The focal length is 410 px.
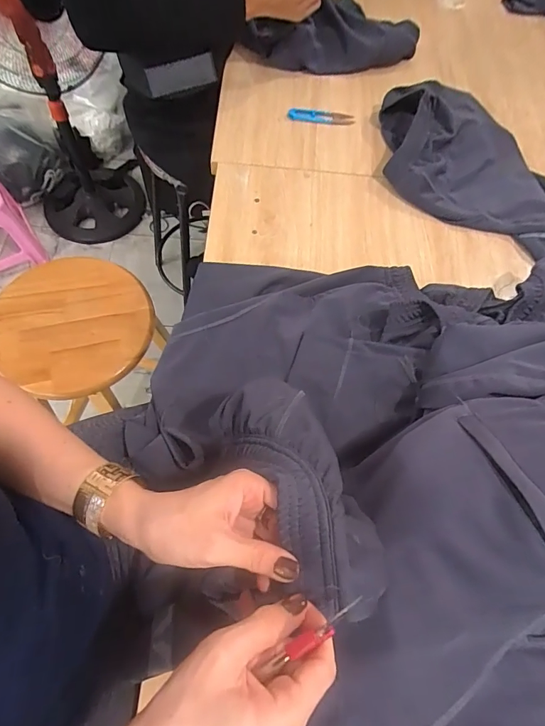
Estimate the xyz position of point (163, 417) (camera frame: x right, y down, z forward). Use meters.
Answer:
(-0.127, 0.065, 0.476)

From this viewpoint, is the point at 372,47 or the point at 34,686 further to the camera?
the point at 372,47

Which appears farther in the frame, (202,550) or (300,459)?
(300,459)

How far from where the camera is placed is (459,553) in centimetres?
31.2

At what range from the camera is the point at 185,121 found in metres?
0.83

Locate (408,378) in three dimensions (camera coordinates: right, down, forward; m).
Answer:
(0.155, 0.019, 0.473)

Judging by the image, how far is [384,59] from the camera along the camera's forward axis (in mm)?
822

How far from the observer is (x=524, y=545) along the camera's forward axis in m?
0.30

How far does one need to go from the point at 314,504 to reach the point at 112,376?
527 mm

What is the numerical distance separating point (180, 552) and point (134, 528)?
0.04 metres

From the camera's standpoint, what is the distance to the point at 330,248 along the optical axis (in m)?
0.65

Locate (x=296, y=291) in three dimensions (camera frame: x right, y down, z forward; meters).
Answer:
(0.033, -0.096, 0.568)

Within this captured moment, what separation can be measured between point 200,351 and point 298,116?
1.646 ft

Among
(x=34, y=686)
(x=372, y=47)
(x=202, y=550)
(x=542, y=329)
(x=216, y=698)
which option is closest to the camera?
(x=216, y=698)

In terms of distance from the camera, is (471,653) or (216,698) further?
(471,653)

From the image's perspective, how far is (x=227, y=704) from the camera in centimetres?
20.9

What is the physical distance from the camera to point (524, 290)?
542 millimetres

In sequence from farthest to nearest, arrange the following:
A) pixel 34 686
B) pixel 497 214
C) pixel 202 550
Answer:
pixel 497 214 > pixel 34 686 > pixel 202 550

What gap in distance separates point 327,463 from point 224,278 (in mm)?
364

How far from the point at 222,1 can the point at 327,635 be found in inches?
34.95

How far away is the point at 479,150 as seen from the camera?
689 millimetres

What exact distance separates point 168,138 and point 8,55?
25.11 inches

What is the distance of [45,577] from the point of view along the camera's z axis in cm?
29.3
